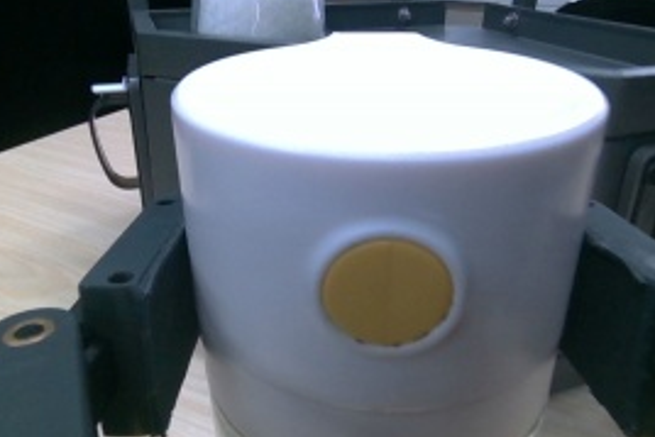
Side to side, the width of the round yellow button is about 1.6 centimeters.
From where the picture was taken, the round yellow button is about 6.3 centimeters away.
